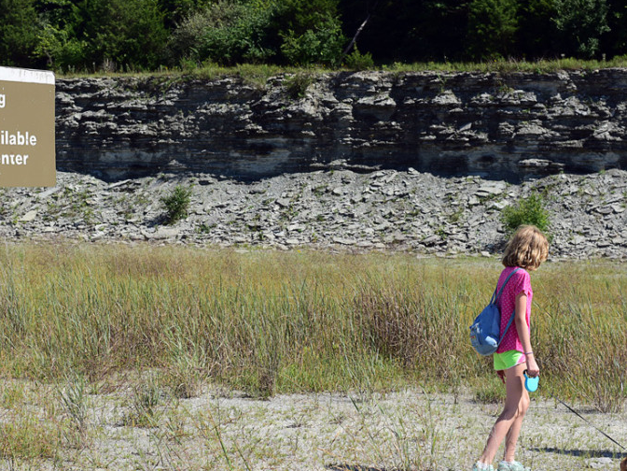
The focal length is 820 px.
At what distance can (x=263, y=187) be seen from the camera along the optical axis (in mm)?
29712

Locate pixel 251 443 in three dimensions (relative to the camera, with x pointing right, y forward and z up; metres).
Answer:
(-0.46, 6.11, -1.55)

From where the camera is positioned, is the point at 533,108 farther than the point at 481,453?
Yes

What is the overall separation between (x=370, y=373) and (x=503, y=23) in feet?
89.5

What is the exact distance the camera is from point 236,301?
9.74 meters

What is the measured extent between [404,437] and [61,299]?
574 cm

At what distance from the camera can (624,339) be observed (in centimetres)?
880

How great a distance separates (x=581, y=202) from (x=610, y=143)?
2.62m

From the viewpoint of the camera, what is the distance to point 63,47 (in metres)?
41.7

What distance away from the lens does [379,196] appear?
91.6 feet

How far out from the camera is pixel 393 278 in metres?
11.1

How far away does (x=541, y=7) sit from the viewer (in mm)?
33120

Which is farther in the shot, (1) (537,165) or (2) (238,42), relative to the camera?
(2) (238,42)

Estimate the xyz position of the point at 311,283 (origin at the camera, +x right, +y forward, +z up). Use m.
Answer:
(-0.04, 12.07, -0.71)

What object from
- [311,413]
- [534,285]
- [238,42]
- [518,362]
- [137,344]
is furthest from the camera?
[238,42]

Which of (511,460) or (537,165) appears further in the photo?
(537,165)

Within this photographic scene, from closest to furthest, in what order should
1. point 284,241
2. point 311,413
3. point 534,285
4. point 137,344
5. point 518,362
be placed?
point 518,362
point 311,413
point 137,344
point 534,285
point 284,241

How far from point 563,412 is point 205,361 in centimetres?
349

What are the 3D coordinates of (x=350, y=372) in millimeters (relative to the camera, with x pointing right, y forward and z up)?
(358, 8048, -1336)

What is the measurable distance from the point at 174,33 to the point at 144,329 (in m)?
33.9

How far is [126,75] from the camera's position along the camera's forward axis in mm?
33975

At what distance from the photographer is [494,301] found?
18.0ft

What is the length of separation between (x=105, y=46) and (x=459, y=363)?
3422 cm
